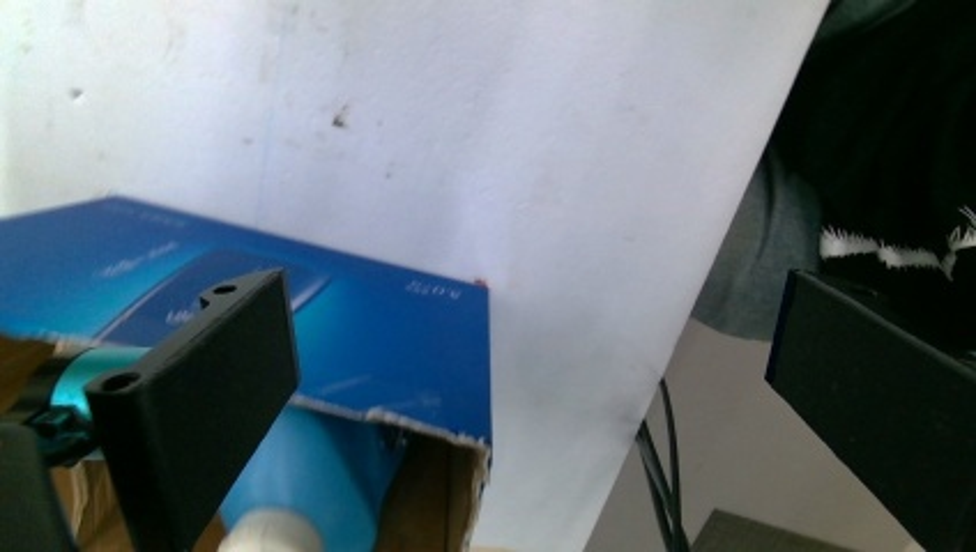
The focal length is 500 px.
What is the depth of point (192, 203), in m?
0.319
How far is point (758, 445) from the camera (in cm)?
116.7
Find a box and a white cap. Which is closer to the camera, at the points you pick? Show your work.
Box: at (113, 258), depth ≈ 23.1 cm
White cap: at (272, 530), depth ≈ 16.9 cm
Comparison: 16.9 < 23.1
Closer to the camera: white cap
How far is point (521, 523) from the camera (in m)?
0.406
